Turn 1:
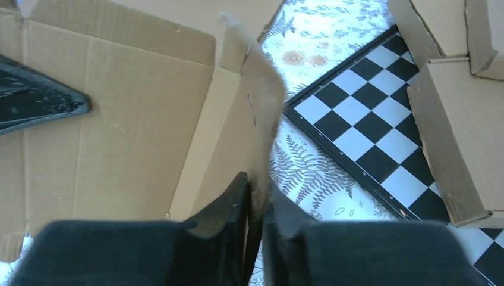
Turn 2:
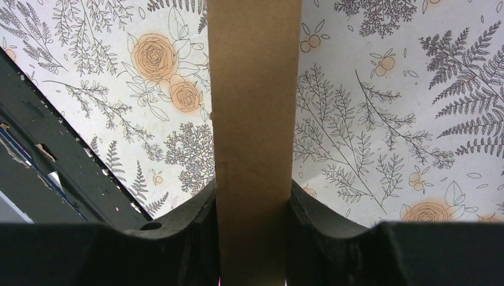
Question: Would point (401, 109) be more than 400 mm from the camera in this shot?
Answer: No.

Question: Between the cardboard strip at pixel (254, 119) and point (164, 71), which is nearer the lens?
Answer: The cardboard strip at pixel (254, 119).

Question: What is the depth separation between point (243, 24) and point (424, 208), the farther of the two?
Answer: Roughly 159 mm.

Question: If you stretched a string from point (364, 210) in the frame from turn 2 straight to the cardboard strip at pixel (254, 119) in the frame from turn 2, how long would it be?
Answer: Roughly 202 mm.

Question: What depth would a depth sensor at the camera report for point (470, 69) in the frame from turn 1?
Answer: Roughly 285 mm.

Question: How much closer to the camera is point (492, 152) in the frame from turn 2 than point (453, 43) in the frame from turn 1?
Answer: 91 mm.

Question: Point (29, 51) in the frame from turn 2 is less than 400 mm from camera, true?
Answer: Yes.

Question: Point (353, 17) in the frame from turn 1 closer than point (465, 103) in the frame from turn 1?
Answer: No.

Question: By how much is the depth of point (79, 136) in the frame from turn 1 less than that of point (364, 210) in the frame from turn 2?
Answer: 51 mm.

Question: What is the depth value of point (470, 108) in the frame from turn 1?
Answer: Roughly 263 mm.

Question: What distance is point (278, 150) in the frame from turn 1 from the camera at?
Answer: Roughly 345 mm.

